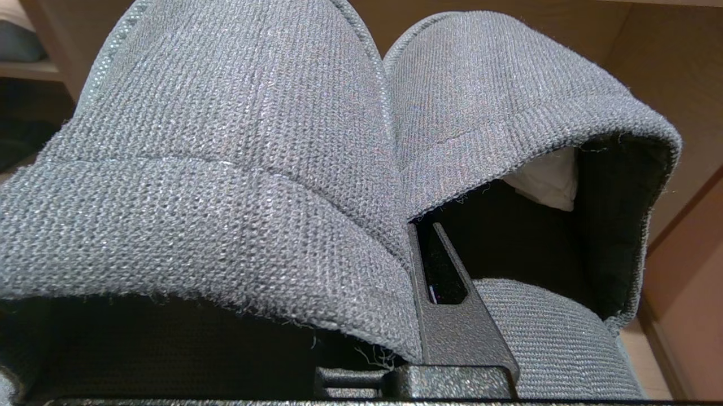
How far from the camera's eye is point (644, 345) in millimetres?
750

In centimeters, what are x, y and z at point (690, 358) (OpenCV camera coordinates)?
(60.4, 28.7, 66.6)

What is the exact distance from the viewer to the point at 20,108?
120.5 cm

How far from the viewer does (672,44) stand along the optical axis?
760 millimetres

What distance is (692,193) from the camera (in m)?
0.674

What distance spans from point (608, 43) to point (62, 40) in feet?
4.103

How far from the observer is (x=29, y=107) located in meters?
1.212

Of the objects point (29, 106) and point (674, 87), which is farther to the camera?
point (29, 106)

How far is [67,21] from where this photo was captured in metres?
0.643

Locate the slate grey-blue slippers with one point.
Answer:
(226,141)

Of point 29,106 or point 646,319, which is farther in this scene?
point 29,106

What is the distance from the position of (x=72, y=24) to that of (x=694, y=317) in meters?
1.256

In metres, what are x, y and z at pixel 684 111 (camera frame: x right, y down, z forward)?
(0.631, -0.180, 0.709)

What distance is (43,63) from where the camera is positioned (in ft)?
2.243

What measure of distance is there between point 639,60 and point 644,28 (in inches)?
2.85

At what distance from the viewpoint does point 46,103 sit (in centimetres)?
123.1

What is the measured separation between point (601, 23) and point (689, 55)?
297 millimetres

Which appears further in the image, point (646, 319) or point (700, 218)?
point (646, 319)
